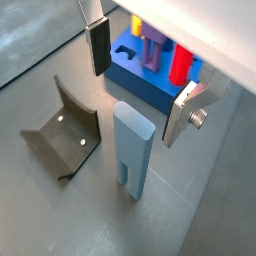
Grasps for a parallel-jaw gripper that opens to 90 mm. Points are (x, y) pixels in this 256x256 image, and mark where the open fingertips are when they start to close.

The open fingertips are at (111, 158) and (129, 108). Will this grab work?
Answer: Yes

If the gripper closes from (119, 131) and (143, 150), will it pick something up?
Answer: No

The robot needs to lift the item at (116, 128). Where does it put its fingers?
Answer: [[102, 130], [163, 148]]

